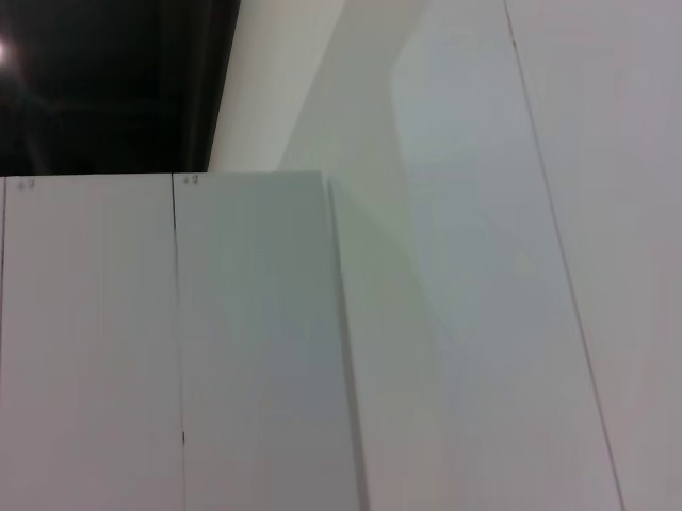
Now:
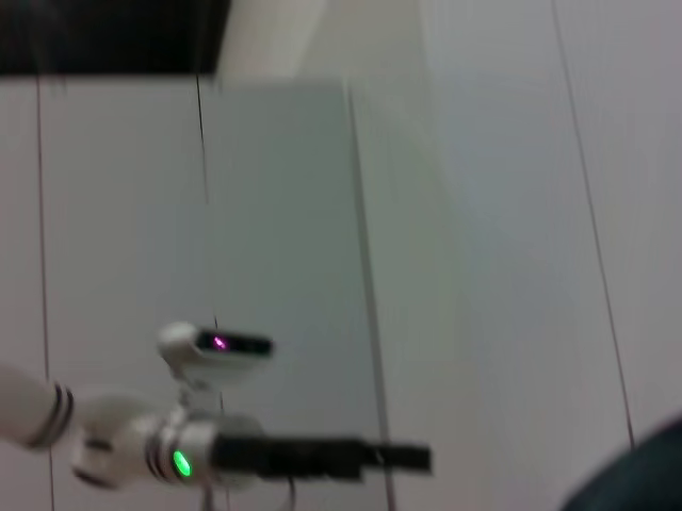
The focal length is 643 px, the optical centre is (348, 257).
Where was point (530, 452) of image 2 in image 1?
out of view
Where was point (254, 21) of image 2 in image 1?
[241, 113]
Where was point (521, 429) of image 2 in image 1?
out of view
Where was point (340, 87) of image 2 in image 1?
[321, 178]
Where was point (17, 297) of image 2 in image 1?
out of view
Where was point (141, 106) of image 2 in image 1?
[112, 200]
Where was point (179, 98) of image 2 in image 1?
[153, 190]
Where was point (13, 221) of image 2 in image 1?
out of view
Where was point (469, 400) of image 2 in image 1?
out of view
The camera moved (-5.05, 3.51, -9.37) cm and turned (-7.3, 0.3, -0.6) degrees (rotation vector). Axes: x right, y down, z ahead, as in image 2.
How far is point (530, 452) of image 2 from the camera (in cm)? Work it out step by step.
Same point in image 1: out of view, so can't triangulate
Depth ≈ 95.3 cm
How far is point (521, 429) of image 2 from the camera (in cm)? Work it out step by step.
Same point in image 1: out of view, so can't triangulate
Depth ≈ 96.5 cm
